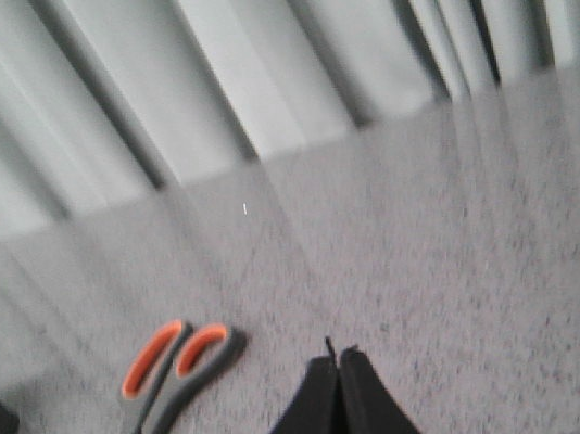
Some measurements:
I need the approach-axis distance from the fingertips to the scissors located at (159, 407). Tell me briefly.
Around 16.3cm forward.
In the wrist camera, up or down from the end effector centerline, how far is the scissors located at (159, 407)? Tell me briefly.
Target offset 12.5cm down.
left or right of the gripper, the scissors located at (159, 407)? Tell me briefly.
Left, as far as I can tell.
